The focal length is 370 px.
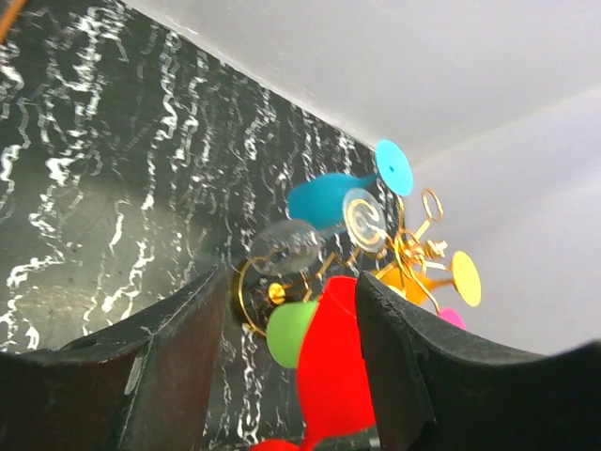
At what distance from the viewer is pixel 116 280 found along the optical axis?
19.68 inches

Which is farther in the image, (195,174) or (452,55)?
(452,55)

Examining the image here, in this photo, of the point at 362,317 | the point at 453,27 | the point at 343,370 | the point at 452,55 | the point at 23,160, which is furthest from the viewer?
the point at 452,55

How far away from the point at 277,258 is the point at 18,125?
0.379m

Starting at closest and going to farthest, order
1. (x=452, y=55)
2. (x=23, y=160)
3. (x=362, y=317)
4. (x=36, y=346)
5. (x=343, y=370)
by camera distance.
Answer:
1. (x=362, y=317)
2. (x=343, y=370)
3. (x=36, y=346)
4. (x=23, y=160)
5. (x=452, y=55)

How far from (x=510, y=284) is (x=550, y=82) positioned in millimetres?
483

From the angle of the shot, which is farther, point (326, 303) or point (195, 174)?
point (195, 174)

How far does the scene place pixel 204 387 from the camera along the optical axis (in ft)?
0.377

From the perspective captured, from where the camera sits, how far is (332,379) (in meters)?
0.227

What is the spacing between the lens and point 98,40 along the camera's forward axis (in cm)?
58.1

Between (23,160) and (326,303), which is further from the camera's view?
(23,160)

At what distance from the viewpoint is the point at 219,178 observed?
66.4 cm

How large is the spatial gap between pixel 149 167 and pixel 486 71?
75.3 centimetres

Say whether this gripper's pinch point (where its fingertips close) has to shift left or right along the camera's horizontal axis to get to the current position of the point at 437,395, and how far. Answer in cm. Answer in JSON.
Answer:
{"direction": "right", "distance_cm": 2.6}

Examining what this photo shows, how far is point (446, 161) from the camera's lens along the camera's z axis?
1072 millimetres

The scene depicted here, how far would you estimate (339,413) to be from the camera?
0.232 meters

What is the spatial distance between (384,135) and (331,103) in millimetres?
203

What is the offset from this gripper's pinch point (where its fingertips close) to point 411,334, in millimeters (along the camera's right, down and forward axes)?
(28, 5, -68)

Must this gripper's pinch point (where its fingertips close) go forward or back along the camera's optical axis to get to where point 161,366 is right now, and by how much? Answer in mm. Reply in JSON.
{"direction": "back", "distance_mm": 71}

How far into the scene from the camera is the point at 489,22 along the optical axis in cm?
71.3

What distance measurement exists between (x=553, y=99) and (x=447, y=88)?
27.0 centimetres

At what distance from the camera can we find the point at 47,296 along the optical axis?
0.442 meters

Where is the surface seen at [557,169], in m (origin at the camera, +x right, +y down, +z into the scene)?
(0.611, -0.136, 0.844)

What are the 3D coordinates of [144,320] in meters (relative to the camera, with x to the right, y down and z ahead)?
(-0.036, 0.023, 0.089)

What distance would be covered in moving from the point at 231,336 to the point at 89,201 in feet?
0.958

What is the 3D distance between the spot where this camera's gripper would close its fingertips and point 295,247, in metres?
0.297

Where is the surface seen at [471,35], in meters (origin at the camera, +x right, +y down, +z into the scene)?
(0.362, -0.392, 0.739)
